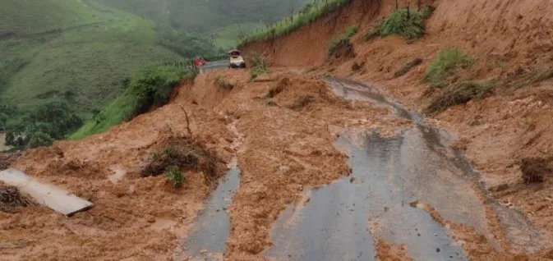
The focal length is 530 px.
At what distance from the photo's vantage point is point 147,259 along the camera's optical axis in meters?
8.81

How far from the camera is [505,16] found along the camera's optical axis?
70.3ft

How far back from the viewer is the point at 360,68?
28781 millimetres

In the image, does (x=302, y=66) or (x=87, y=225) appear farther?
(x=302, y=66)

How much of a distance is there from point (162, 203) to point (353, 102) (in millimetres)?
11067

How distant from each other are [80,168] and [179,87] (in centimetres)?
2069

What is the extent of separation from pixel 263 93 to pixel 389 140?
23.4 feet

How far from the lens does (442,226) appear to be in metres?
10.0

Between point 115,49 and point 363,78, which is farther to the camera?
point 115,49

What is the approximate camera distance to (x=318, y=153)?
14.2 m

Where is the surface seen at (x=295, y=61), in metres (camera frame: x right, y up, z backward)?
(1.47, 5.41, -41.00)

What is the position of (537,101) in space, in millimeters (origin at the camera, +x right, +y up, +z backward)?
(7233, 807, -14562)

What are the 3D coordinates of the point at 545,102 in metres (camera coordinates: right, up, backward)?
(7.29, 0.77, -14.28)

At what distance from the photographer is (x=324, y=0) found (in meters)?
43.6

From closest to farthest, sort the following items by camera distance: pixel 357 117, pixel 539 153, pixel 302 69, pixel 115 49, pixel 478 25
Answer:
pixel 539 153 < pixel 357 117 < pixel 478 25 < pixel 302 69 < pixel 115 49

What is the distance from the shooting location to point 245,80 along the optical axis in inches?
1017

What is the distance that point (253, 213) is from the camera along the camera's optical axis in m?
10.6

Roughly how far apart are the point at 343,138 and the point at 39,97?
5904 cm

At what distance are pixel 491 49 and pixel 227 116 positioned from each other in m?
10.4

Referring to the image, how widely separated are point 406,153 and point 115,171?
25.0ft

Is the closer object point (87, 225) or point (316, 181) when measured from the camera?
point (87, 225)

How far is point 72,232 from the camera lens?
943 cm

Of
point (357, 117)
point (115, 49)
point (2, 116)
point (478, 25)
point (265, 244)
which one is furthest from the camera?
point (115, 49)
